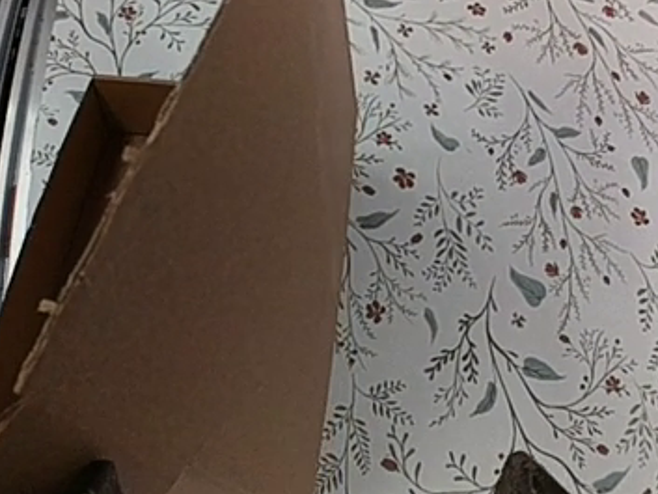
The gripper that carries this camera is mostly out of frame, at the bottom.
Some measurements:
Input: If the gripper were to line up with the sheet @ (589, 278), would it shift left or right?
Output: right
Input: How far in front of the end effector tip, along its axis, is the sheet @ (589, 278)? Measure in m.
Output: 0.296 metres
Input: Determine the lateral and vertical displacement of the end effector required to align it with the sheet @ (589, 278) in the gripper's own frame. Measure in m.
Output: right by 0.215 metres and down by 0.172 metres
